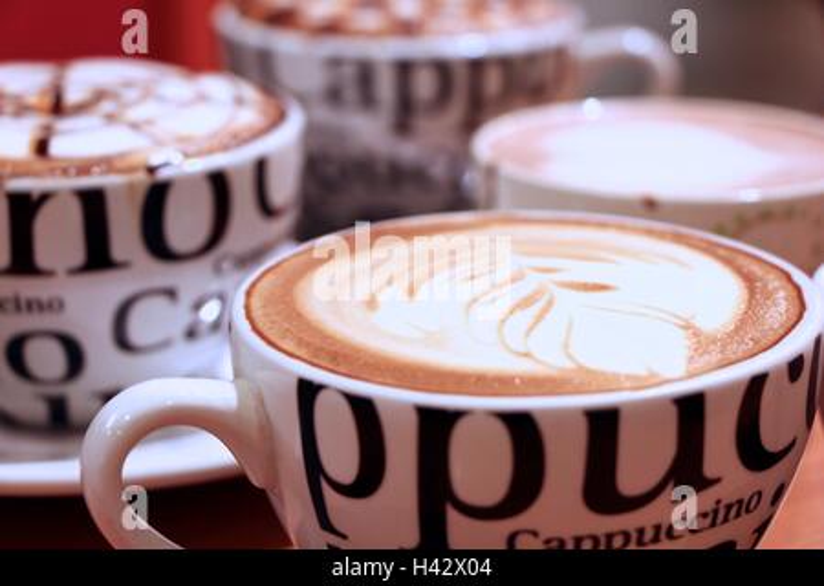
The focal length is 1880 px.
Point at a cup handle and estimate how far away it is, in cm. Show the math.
Pixel: (156, 414)
Edges: (83, 491), (259, 394)
Span in the image = √((259 - 83)² + (491 - 394)²) = 201 px
True span ≈ 3.3 cm
Depth = focal length · true span / span in the image = 1880 · 3.3 / 201 = 30.9 cm
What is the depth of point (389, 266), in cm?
34.3
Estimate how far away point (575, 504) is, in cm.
29.1
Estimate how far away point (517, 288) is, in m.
0.332
